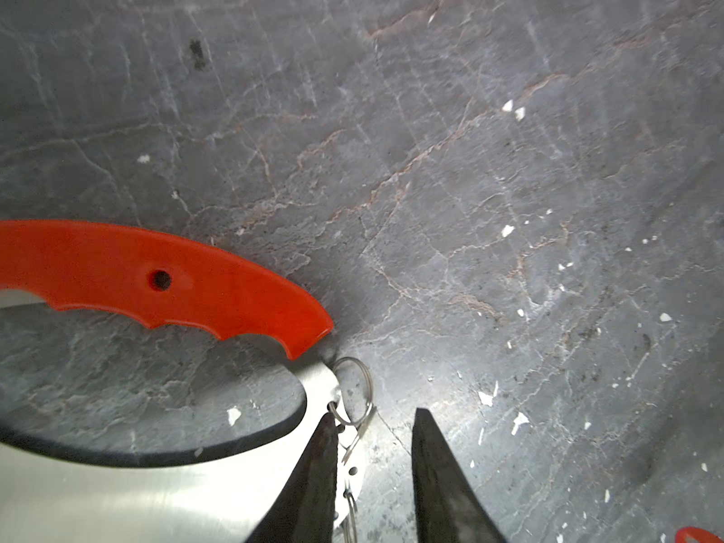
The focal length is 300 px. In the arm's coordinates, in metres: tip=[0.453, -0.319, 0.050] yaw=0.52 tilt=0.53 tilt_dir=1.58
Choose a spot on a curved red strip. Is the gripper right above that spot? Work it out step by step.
Curved red strip: at (130, 273)
Where the gripper would land: (350, 386)
Gap right in the picture ~ -0.074 m
Gap up in the picture ~ 0.046 m
Picture right, in the arm's axes = (cos(yaw), sin(yaw)) = (cos(0.52), sin(0.52)) = (0.868, 0.497)
Picture up, in the arm's axes = (-sin(yaw), cos(yaw)) = (-0.497, 0.868)
Move = gap right * picture right + gap up * picture up = -0.074 * (0.868, 0.497) + 0.046 * (-0.497, 0.868) = (-0.087, 0.003) m
Target = tip + move = (0.453, -0.319) + (-0.087, 0.003) = (0.366, -0.316) m
Length of the move = sqrt((-0.087)**2 + 0.003**2) = 0.087 m
Lined up (within 0.02 m)? 0.087 >= 0.02, so no
